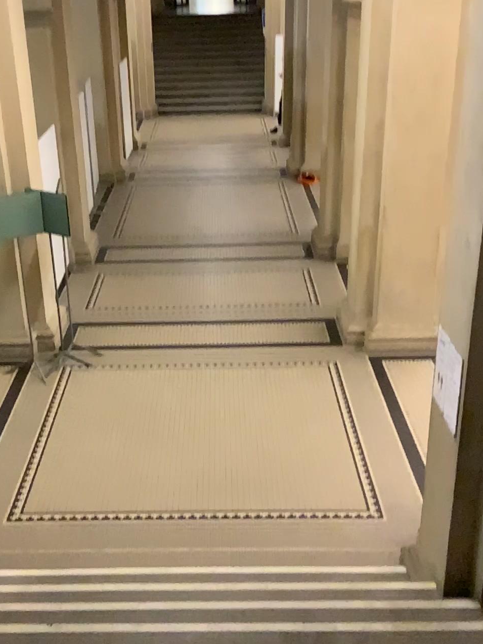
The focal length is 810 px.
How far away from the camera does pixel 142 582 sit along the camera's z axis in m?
4.84

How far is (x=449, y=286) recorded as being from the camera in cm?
437

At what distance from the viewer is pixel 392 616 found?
4.27m

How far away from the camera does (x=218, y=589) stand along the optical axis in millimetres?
4719

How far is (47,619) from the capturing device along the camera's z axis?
4190 millimetres

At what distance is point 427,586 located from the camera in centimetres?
473
